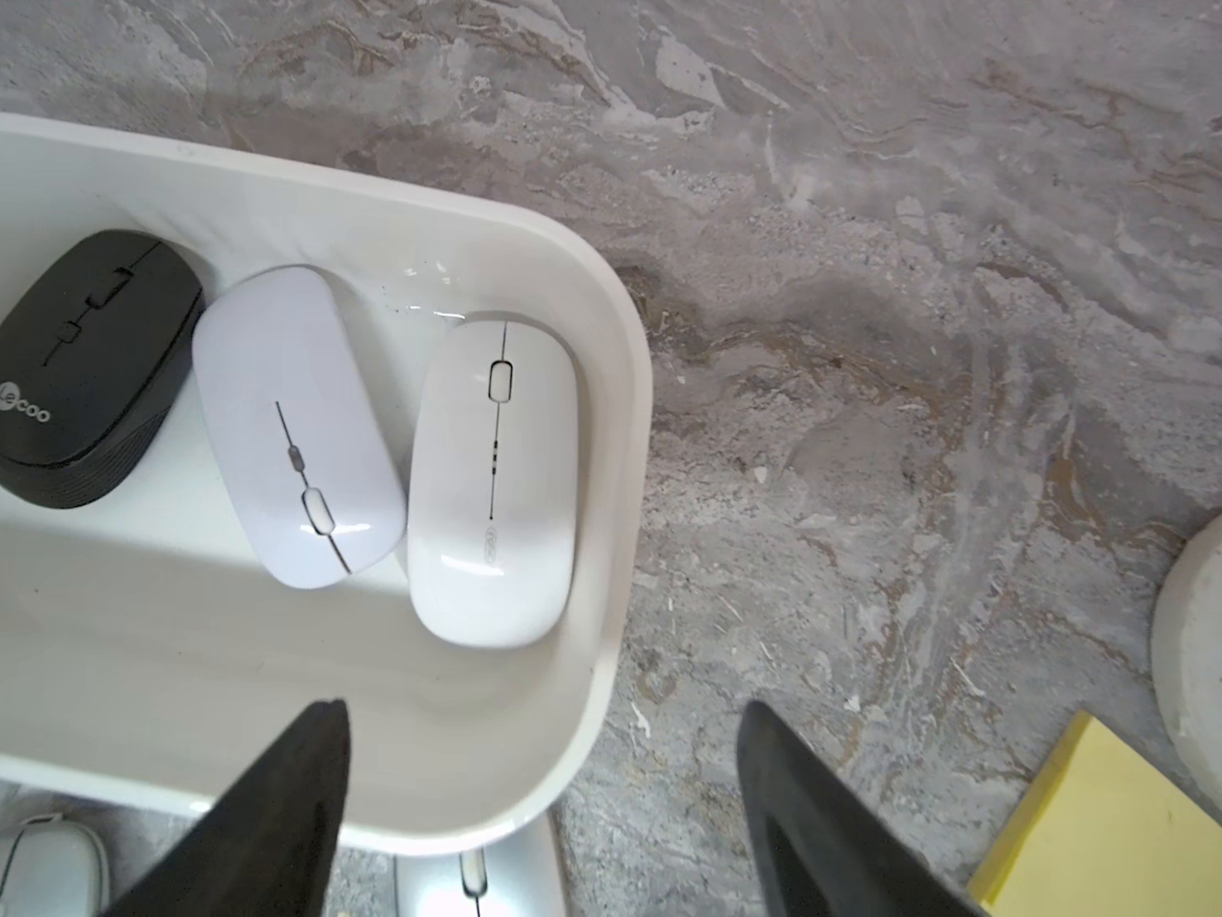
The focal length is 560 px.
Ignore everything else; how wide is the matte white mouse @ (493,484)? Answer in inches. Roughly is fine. 2 inches
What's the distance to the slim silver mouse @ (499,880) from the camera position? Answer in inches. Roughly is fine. 7 inches
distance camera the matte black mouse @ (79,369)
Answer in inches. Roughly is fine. 8 inches
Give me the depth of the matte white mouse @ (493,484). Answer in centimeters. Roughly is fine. 19 centimeters
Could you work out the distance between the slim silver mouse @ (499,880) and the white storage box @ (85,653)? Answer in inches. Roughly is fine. 6 inches
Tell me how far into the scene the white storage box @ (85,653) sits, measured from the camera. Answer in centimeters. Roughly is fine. 19 centimeters
